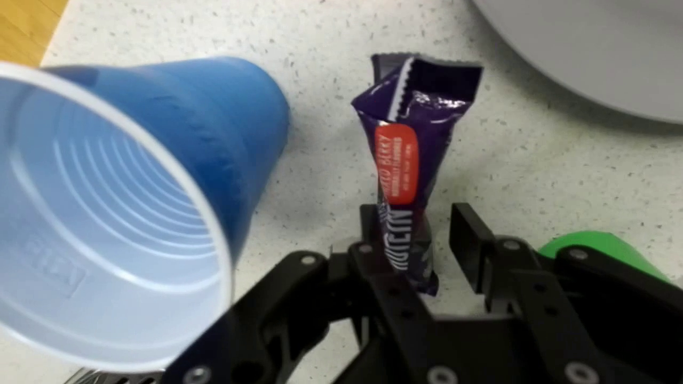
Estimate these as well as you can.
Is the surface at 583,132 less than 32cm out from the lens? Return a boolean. True
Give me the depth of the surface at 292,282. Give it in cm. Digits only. 10.8
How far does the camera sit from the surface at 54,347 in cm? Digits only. 12.1
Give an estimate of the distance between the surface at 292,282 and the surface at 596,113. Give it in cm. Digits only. 16.1
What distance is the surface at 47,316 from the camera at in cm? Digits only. 12.5
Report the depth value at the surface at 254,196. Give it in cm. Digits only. 13.1
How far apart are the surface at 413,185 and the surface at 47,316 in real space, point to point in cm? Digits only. 12.8
